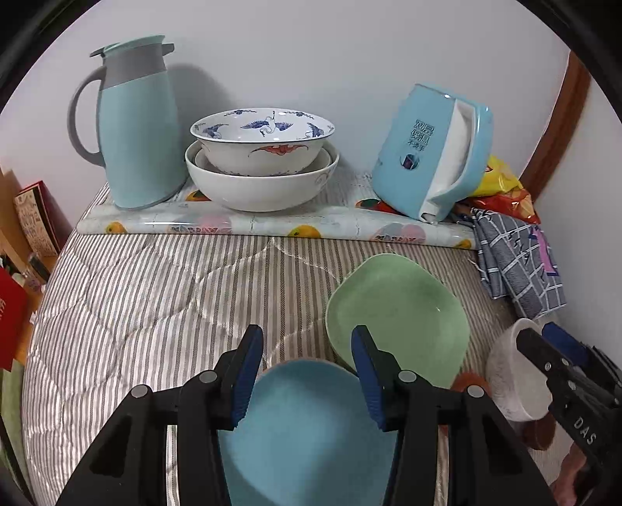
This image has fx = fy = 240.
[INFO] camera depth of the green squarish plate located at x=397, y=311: 24.6 centimeters
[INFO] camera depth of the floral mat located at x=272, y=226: 26.8 centimeters
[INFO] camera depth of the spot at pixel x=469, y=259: 31.5 centimeters
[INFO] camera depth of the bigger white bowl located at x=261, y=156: 21.7 centimeters
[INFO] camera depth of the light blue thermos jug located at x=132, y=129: 19.1 centimeters
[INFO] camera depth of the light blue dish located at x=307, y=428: 16.0 centimeters
